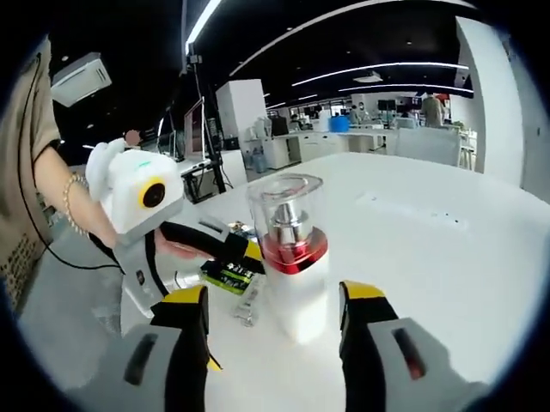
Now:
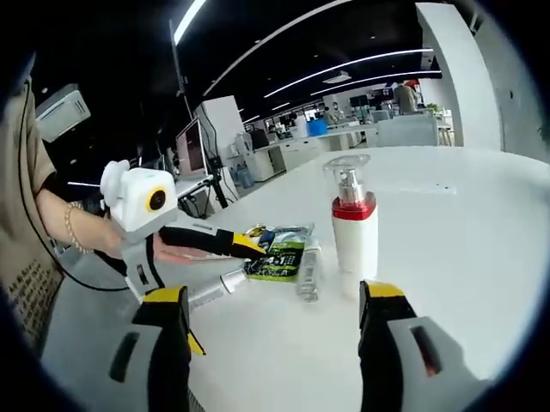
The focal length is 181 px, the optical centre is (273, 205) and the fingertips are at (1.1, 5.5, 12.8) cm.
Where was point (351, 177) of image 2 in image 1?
[288, 211]
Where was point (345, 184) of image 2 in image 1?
[277, 220]
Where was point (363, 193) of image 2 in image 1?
[304, 233]
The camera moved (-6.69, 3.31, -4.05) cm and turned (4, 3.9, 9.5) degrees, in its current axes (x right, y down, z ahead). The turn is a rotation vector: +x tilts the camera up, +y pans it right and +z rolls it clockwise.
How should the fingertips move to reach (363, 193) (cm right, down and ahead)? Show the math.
Same point in image 1: (304, 233)
Lens distortion: too large to triangulate
Depth ≈ 14.1 cm
Right of the camera ≈ 7.6 cm
Down from the camera ≈ -1.0 cm
From the fingertips = (right, down, depth) - fingertips = (7.6, -1.0, 14.1) - (1.1, 5.5, 12.8) = (6.5, -6.5, 1.3) cm
If I closed now, would that point be between the fingertips? no
